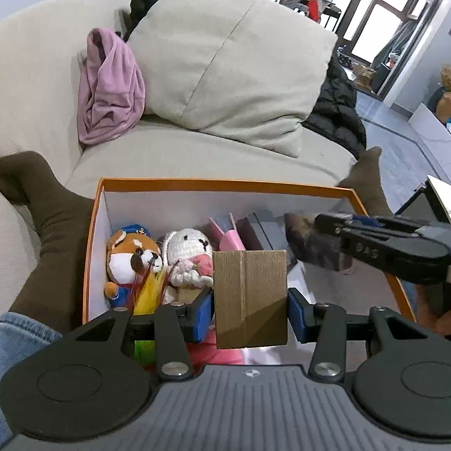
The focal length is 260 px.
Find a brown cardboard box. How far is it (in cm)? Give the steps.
Position in the image: (249, 279)
Opposite edges: (214, 300), (286, 298)
Size in the image = sqrt((286 - 214)^2 + (300 - 298)^2) = 72 px
Real size ≈ 3.5 cm
Depth = focal length * real size / size in the image = 260 * 3.5 / 72 = 12.6 cm
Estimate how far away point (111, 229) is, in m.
0.255
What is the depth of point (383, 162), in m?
1.522
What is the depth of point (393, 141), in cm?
178.3
